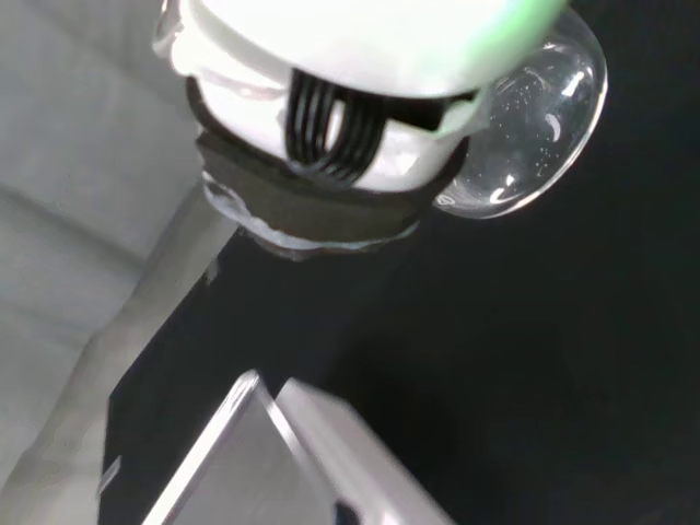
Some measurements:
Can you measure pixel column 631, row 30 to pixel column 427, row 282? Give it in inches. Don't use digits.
eight inches
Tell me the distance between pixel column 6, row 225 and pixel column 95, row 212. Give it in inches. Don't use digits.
five inches
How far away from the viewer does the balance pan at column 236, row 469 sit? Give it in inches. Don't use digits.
fifteen inches
